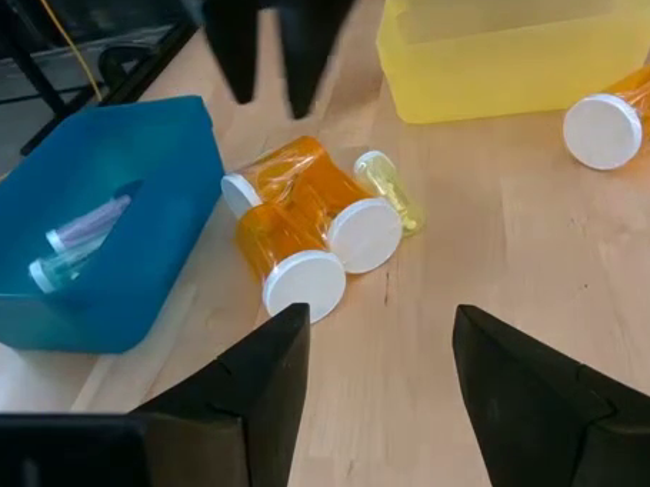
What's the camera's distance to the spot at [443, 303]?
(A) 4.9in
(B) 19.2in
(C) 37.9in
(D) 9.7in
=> (D) 9.7in
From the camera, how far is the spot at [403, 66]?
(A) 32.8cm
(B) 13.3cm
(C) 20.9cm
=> (A) 32.8cm
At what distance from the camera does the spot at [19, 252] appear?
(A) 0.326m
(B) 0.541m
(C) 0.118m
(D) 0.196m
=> (A) 0.326m
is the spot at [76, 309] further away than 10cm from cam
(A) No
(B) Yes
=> (B) Yes
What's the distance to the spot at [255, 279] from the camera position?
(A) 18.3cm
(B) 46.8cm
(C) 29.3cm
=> (C) 29.3cm
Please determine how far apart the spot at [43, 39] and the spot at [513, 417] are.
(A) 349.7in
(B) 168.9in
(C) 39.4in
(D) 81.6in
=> (B) 168.9in
